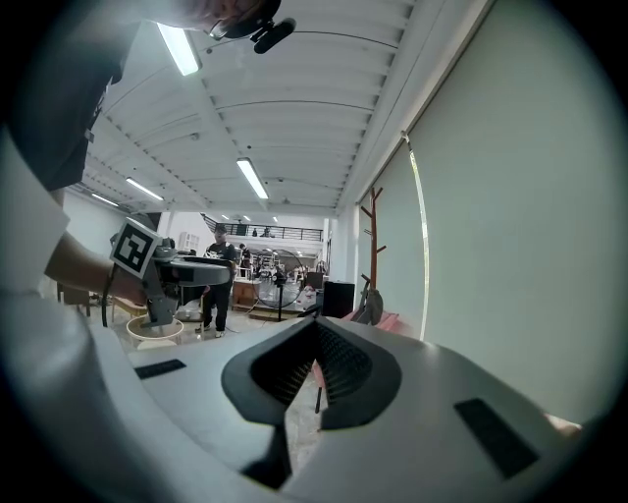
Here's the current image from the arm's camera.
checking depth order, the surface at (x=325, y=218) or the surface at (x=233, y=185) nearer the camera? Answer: the surface at (x=233, y=185)
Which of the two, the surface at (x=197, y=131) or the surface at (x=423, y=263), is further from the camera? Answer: the surface at (x=197, y=131)
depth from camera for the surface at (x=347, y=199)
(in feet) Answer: approximately 10.5 ft
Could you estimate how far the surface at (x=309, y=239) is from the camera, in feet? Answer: approximately 15.4 ft
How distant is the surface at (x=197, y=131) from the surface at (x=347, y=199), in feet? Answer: approximately 10.1 ft
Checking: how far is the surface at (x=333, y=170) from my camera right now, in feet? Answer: approximately 8.4 ft
